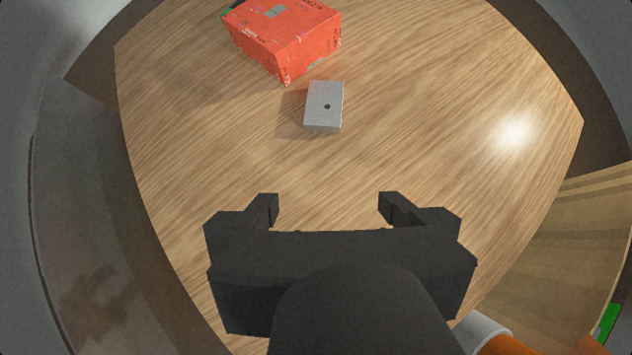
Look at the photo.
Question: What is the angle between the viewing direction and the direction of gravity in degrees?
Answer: Approx. 11 degrees.

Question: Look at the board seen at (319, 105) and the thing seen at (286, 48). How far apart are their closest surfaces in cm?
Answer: Approx. 2.6 centimetres.

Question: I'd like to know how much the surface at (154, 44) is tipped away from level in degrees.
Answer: Approx. 0 degrees.

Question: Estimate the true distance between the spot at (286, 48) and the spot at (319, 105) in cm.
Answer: Approx. 8.2 centimetres.

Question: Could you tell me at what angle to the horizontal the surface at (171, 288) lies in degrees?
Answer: Approx. 90 degrees.

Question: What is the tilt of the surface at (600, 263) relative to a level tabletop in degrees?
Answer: Approx. 90 degrees.

